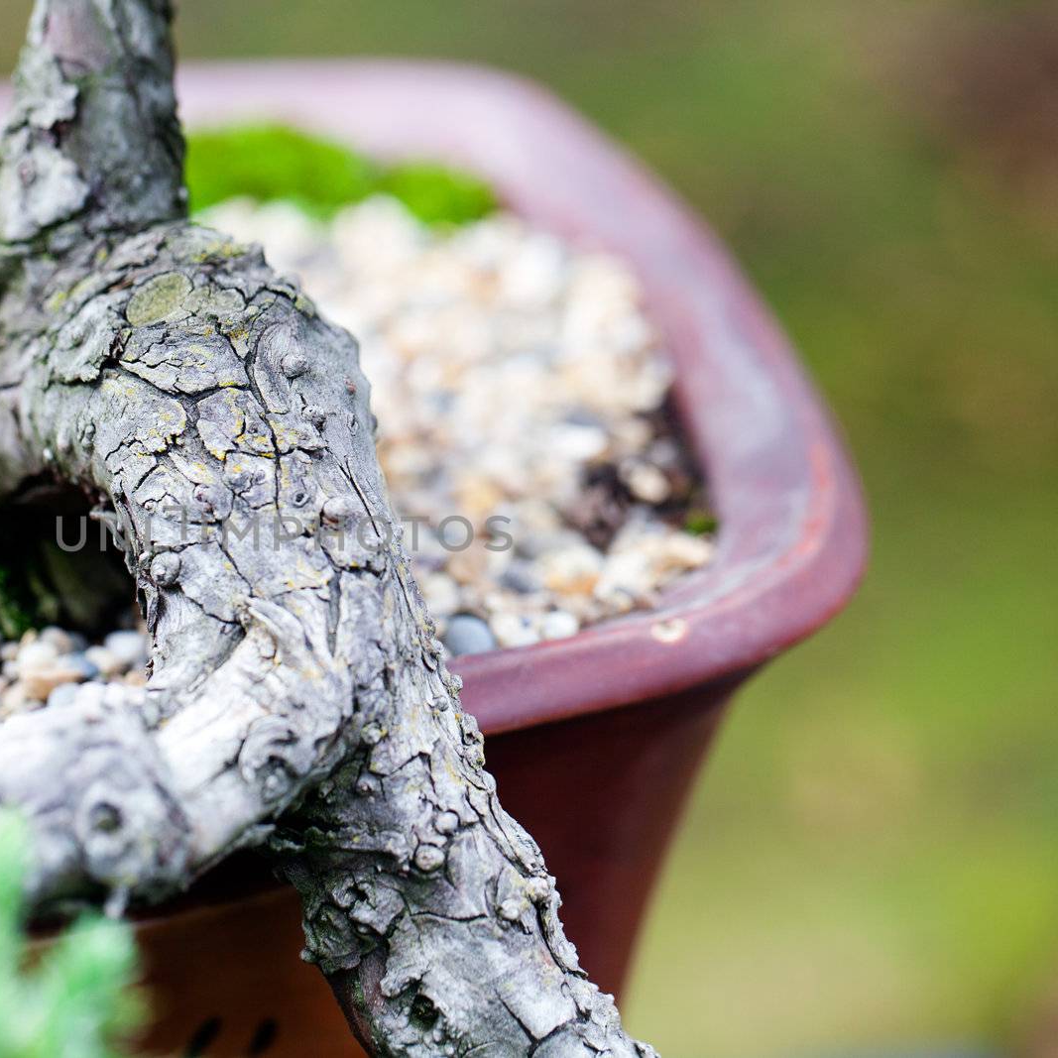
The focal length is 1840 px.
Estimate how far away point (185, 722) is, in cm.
21.8
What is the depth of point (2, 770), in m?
0.209
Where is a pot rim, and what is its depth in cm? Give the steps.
Pixel: (689, 312)
Endpoints: (189, 66), (840, 606)
Size in pixels = √((840 − 189)² + (606 − 66)²) = 846 px
Physical size ≈ 16.2 cm
Distance = focal length × physical size / size in pixels = 1840 × 16.2 / 846 = 35.2 cm
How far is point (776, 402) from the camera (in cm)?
33.8
